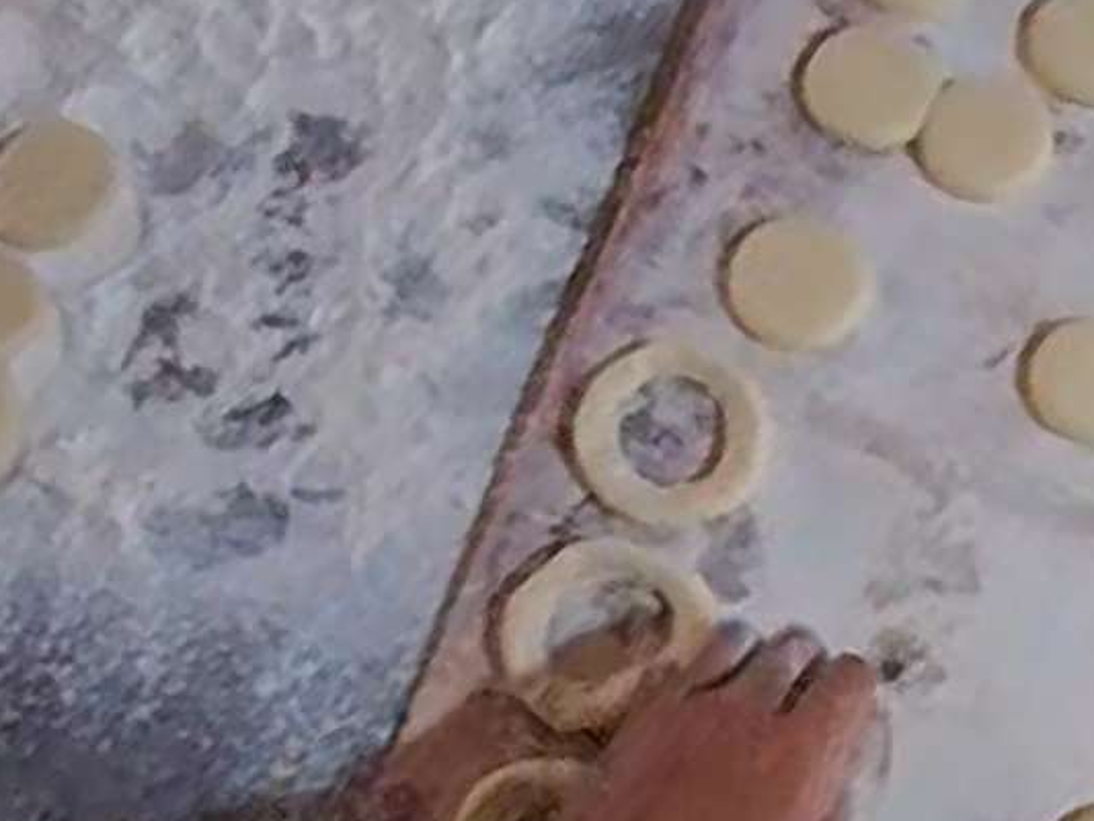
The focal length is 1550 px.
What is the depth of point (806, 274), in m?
0.553
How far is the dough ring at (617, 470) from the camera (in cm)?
53.7
